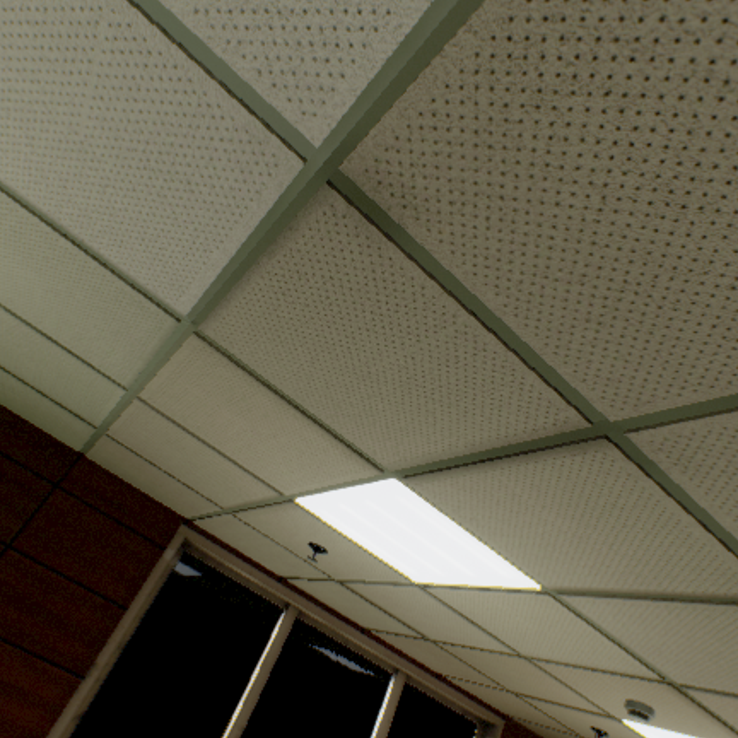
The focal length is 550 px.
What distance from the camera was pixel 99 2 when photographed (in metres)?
1.08

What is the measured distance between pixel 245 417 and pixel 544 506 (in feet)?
4.22

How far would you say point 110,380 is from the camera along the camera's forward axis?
2736mm

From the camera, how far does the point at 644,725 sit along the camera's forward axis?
3802 millimetres

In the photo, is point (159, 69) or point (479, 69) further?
point (159, 69)

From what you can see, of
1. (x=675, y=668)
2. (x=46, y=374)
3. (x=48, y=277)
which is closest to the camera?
(x=48, y=277)

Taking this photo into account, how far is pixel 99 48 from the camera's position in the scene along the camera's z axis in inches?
45.8

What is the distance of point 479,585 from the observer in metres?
2.89

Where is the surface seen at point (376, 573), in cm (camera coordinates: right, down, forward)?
(5, 132, 352)

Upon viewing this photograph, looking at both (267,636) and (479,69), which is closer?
(479,69)

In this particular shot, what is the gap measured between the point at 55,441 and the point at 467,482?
11.8 feet

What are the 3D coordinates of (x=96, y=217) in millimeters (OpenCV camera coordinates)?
(-831, -461, 1666)

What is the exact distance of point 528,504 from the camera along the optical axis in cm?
198

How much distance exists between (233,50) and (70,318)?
1692mm

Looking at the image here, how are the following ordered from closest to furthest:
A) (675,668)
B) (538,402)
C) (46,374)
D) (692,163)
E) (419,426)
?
(692,163), (538,402), (419,426), (675,668), (46,374)

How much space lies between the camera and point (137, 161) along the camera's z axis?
4.57ft

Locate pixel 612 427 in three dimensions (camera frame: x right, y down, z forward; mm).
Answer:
(656, 159, 1476)

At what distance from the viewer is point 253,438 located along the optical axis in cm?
256

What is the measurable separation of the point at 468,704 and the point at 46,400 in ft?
16.2

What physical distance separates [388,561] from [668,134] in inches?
111

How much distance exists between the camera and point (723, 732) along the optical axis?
3158 mm

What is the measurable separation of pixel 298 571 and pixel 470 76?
13.8ft

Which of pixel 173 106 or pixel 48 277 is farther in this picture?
pixel 48 277
